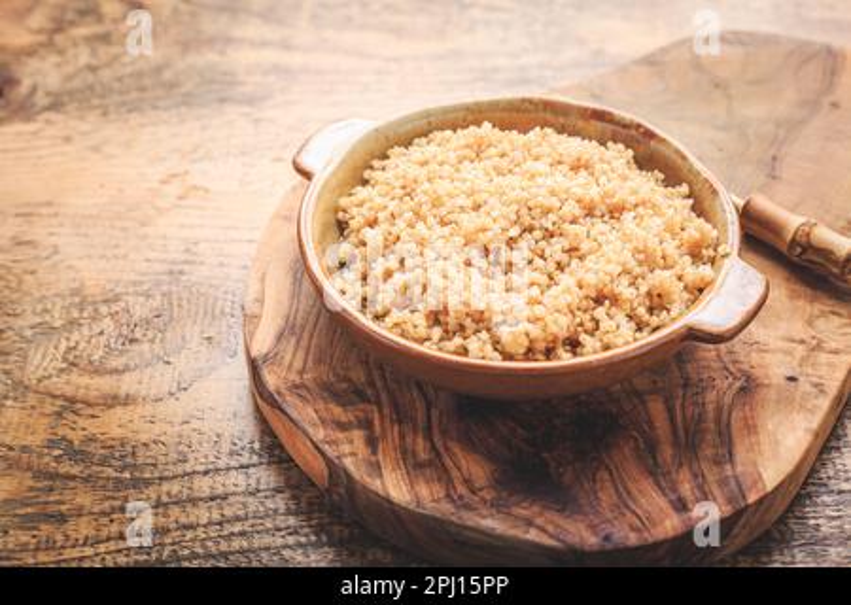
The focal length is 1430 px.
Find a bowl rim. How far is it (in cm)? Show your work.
Location: (505, 363)
Opposite edges: (301, 250), (740, 242)
Apparent size = sqrt((740 - 301)^2 + (250 - 242)^2) = 439 px
Physical size: about 15.8 cm
Distance = focal length * physical size / apparent size = 1430 * 15.8 / 439 = 51.5 cm
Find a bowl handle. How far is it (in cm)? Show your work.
Location: (730, 305)
Opposite edges: (700, 341), (759, 273)
Apparent size = sqrt((759 - 700)^2 + (341 - 273)^2) = 90 px
Physical size: about 3.2 cm
Distance = focal length * physical size / apparent size = 1430 * 3.2 / 90 = 50.8 cm
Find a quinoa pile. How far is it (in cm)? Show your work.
Location: (519, 244)
Opposite edges: (341, 237), (719, 252)
Apparent size = sqrt((719 - 341)^2 + (252 - 237)^2) = 378 px
Physical size: about 14.3 cm
Distance = focal length * physical size / apparent size = 1430 * 14.3 / 378 = 54.1 cm
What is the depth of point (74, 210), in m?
0.66
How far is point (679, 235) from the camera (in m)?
0.55
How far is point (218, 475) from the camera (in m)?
0.54
